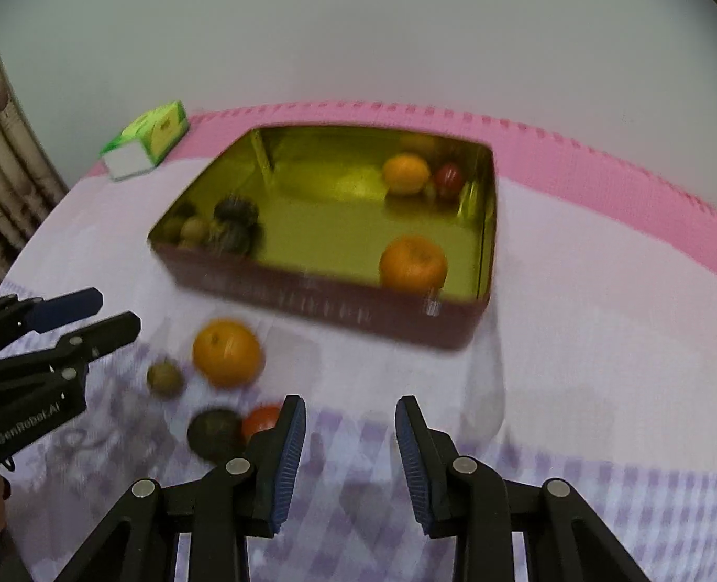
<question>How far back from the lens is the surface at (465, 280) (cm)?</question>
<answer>approximately 21.6 cm</answer>
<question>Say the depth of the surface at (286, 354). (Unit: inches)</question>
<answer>approximately 7.6 in</answer>
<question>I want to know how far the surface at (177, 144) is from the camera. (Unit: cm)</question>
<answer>approximately 41.9 cm</answer>
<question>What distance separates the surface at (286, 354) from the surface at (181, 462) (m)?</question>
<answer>approximately 0.096 m</answer>
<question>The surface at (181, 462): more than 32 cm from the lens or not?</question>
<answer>no</answer>
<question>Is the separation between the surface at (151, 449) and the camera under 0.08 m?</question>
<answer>no</answer>
